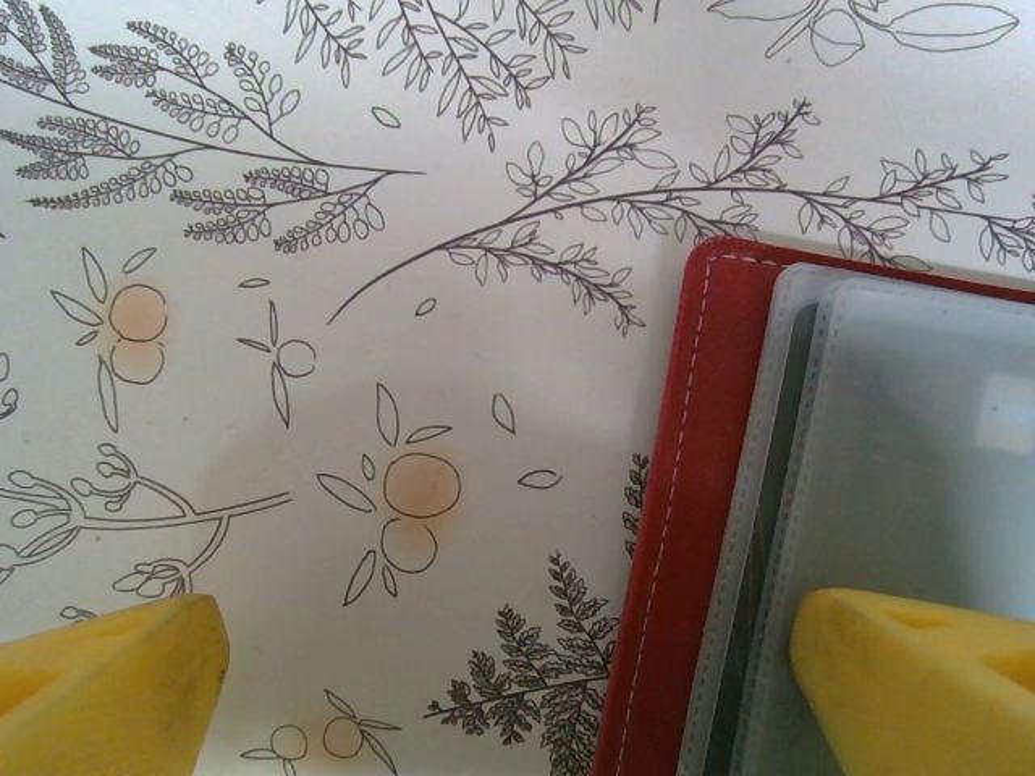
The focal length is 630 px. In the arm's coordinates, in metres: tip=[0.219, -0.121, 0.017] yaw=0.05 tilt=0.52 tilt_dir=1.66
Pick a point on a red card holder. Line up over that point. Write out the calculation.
Red card holder: pixel (671, 485)
Where the gripper would land: (535, 602)
Gap right in the picture ~ 0.022 m
Gap up in the picture ~ 0.019 m
Picture right, in the arm's axes = (cos(yaw), sin(yaw)) = (cos(0.05), sin(0.05)) = (0.999, 0.050)
Picture up, in the arm's axes = (-sin(yaw), cos(yaw)) = (-0.050, 0.999)
Move = gap right * picture right + gap up * picture up = 0.022 * (0.999, 0.050) + 0.019 * (-0.050, 0.999) = (0.021, 0.020) m
Target = tip + move = (0.219, -0.121) + (0.021, 0.020) = (0.240, -0.101) m
Length of the move = sqrt(0.021**2 + 0.020**2) = 0.029 m
Already lined up (within 0.02 m)? 0.029 >= 0.02, so no
